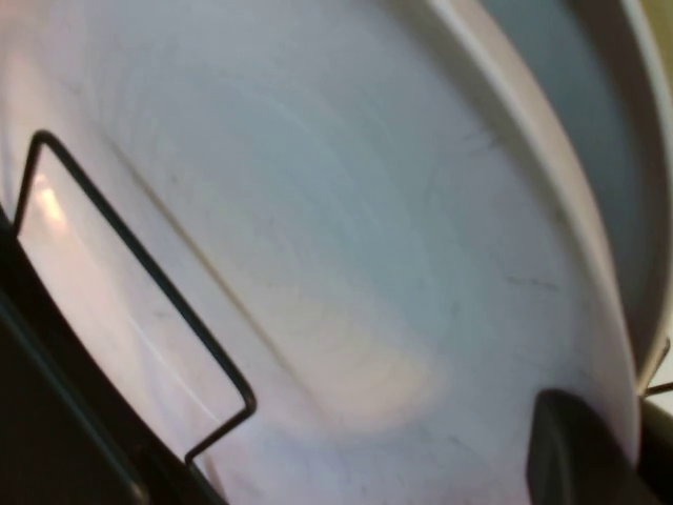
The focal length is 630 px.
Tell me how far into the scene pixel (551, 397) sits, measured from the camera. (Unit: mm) 109
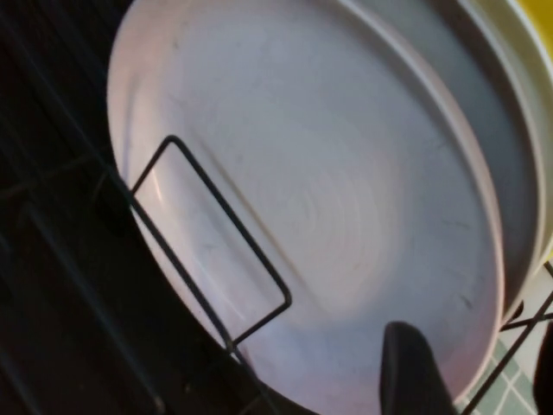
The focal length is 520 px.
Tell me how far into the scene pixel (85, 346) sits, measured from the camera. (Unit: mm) 265
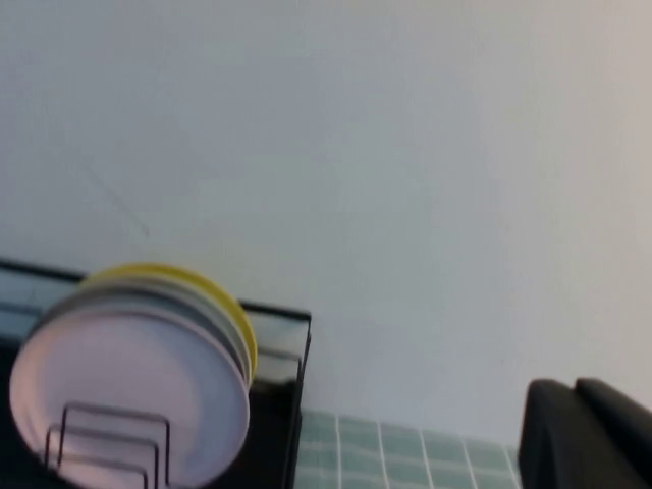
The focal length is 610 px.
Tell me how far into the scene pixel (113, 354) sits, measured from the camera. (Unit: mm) 483
